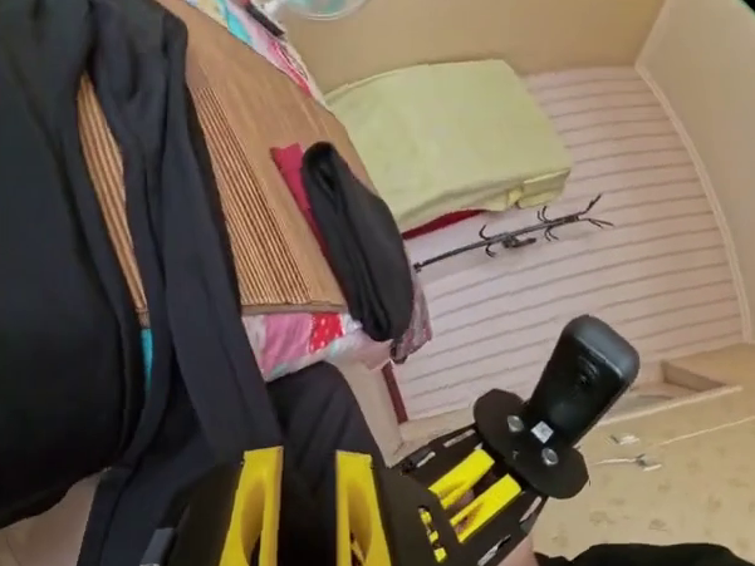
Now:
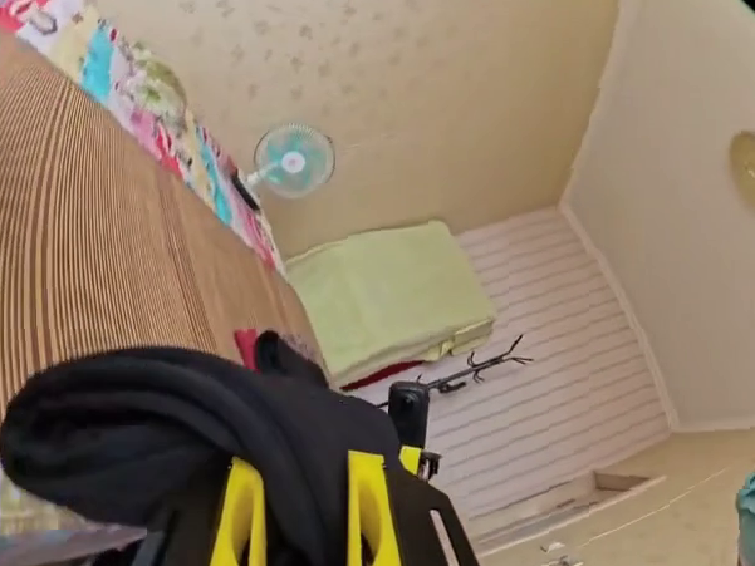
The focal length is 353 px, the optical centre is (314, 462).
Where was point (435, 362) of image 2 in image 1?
[500, 212]
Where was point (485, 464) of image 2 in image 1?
[552, 333]
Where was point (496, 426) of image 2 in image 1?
[567, 291]
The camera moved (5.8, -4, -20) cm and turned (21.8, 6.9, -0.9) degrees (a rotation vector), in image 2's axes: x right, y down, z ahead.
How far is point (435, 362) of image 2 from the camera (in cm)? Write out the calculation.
In image 1: (500, 212)
Lens distortion: too large to triangulate
Depth by eye ≈ 290.6 cm
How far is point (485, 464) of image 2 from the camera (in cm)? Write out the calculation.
In image 1: (552, 333)
Lens distortion: too large to triangulate
Depth by eye ≈ 288.9 cm
